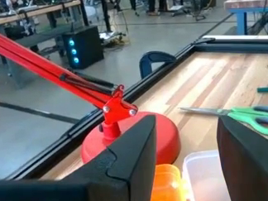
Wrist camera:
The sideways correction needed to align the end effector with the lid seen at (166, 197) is 1.0 centimetres to the left.
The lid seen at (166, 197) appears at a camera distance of 31.1 centimetres.
